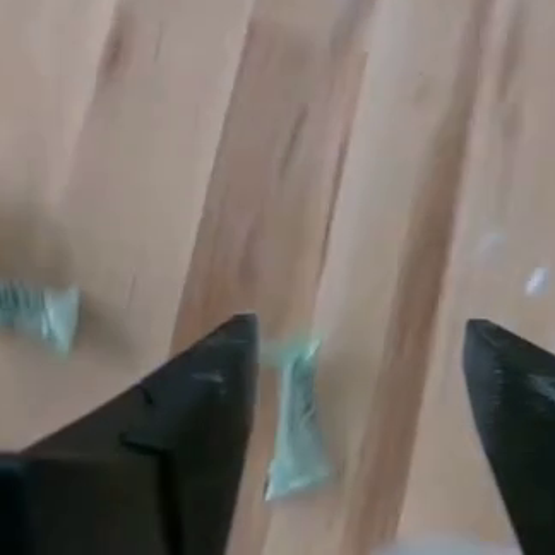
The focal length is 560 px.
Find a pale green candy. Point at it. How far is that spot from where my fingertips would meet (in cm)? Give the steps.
Where the fingertips would meet: pixel (371, 349), depth: about 11.0 cm
Pale green candy: pixel (302, 471), depth: about 18.2 cm
Ahead = object depth - fingertip depth = 18.2 - 11.0 = 7.2 cm
Right of the fingertips: about -1.6 cm
Down from the fingertips: about 5.3 cm
Distance = sqrt(ahead^2 + right^2 + down^2) = sqrt(7.2^2 + (-1.6)^2 + 5.3^2) = 9.1 cm
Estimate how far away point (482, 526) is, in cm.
19.3
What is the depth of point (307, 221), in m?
0.191
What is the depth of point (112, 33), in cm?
18.4
